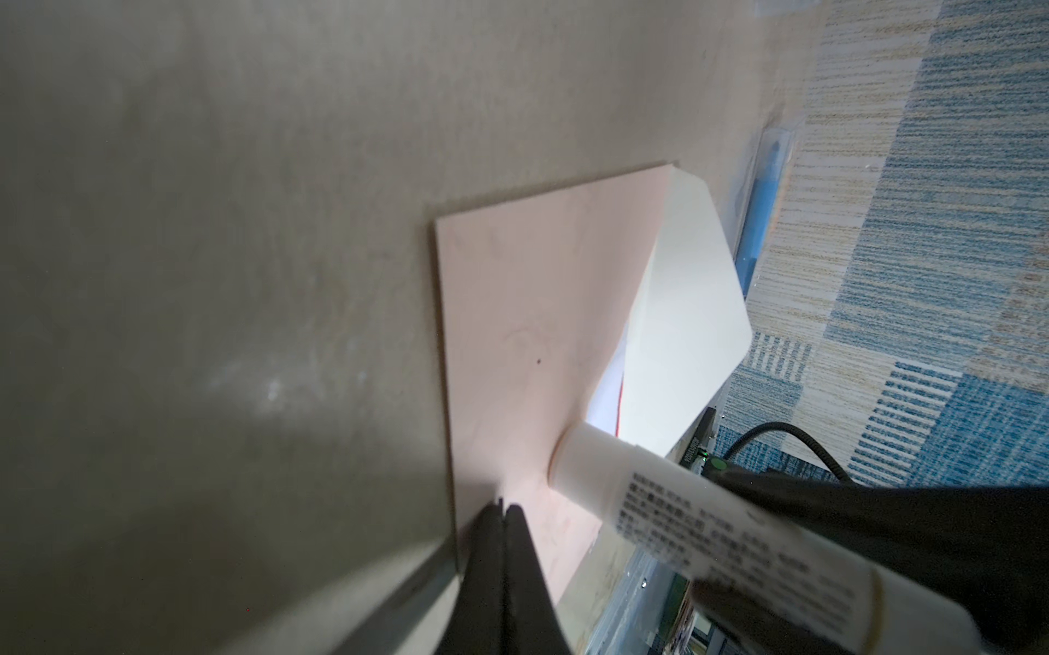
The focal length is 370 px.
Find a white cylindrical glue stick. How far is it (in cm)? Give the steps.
Position in the image: (719, 540)
Opposite edges: (745, 594), (782, 519)
Span in the image = sqrt((782 - 745)**2 + (594 - 519)**2) = 84 px
Real span ~ 1.8 cm
Distance = focal length * real span / span in the image = 370 * 1.8 / 84 = 7.9 cm
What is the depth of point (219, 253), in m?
0.038
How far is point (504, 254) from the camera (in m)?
0.071
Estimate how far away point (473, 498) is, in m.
0.085
